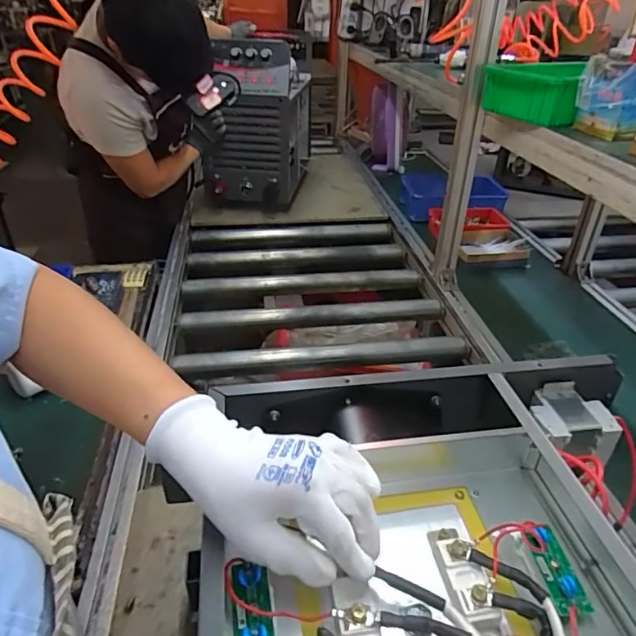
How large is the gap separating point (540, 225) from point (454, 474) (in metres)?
1.431

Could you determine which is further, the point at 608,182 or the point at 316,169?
the point at 316,169

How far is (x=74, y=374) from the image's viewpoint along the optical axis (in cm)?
36.4

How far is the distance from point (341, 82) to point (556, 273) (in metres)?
1.624

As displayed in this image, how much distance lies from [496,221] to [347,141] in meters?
1.207

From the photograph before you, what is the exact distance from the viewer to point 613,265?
4.682ft

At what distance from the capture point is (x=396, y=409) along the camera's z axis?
0.499 meters

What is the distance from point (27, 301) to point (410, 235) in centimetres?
122.8

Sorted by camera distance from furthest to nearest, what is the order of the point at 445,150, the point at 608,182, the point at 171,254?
the point at 445,150 > the point at 171,254 > the point at 608,182

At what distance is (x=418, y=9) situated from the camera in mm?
2249

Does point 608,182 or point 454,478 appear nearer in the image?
point 454,478

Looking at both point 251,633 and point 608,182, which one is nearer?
point 251,633

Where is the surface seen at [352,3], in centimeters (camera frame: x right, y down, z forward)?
(15.9, -143.6, 226.5)

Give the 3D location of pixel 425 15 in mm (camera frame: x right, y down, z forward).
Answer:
(489, -1379, 2258)

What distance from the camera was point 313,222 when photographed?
155.0cm

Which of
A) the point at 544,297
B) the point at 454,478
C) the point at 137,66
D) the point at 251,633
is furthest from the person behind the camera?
the point at 544,297

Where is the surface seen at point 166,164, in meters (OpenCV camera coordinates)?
(-0.409, -0.413, 1.337)

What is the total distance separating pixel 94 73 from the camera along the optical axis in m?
1.057

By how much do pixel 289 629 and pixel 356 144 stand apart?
2.244 m

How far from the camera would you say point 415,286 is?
50.48 inches

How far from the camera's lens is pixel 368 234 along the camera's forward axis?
5.059ft

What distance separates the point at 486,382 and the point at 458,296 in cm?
68.5

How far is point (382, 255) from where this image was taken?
1399mm
